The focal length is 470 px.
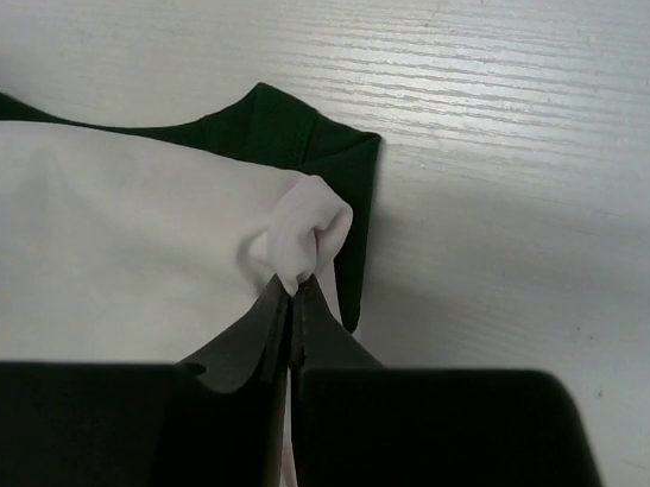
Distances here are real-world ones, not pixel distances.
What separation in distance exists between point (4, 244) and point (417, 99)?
20.1 cm

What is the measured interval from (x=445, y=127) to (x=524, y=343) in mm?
93

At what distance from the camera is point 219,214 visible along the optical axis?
0.180 metres

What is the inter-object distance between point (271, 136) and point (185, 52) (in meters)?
0.057

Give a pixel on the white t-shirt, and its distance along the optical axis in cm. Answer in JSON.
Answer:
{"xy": [90, 240], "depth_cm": 20.1}

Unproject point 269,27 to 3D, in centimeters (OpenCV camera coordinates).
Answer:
(-2.4, -9.2, 19.6)

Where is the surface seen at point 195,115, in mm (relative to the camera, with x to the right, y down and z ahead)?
(-60, -59, 212)

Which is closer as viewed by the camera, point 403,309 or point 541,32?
point 541,32

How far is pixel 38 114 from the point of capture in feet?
0.769

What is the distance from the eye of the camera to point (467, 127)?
0.182m

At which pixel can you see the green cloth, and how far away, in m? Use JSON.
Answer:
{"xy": [281, 125], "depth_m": 0.200}

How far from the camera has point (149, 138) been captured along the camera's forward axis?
0.661 ft

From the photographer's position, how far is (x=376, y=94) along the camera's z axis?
18.9cm

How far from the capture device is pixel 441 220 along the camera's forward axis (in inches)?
7.50

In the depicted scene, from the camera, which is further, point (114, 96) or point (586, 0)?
point (114, 96)

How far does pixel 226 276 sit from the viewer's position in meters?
0.181

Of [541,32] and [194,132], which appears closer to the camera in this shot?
[541,32]

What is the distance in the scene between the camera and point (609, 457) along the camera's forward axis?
18.8 cm

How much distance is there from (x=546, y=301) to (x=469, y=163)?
0.204 feet
